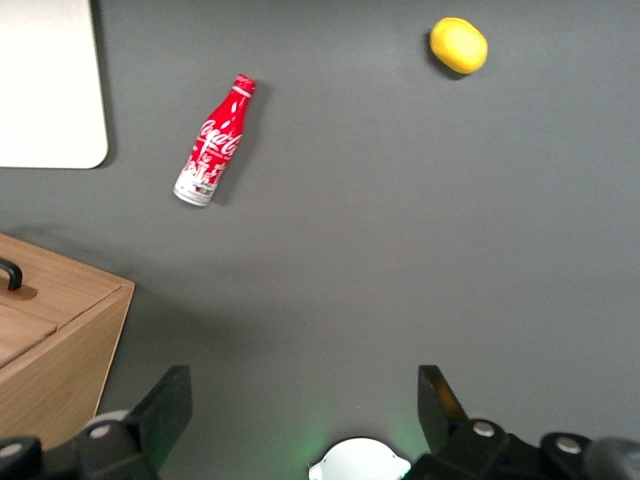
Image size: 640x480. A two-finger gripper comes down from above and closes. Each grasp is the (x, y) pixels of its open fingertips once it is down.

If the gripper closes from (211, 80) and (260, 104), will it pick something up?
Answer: No

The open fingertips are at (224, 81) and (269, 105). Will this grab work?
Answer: No

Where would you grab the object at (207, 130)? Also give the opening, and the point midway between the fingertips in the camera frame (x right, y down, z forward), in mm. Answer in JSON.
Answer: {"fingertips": [[198, 128], [242, 154]], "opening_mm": 69, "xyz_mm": [-146, -139, 539]}

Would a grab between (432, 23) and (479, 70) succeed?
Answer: Yes

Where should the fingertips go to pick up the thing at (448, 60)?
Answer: [[437, 69], [475, 25]]

